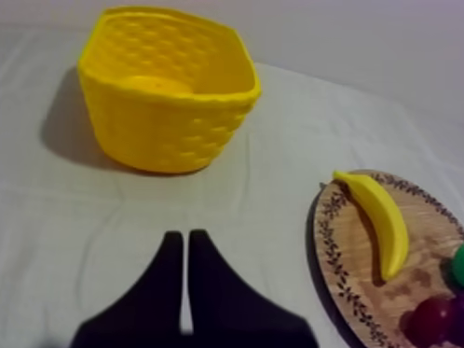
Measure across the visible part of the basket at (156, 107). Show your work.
Actual span ≈ 17.1 cm
Edge pixels: (79, 66), (244, 115)
Span in the image = √((244 − 79)² + (115 − 66)²) = 172 px
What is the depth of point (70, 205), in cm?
35.3
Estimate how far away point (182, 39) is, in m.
0.497
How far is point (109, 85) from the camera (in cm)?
31.3
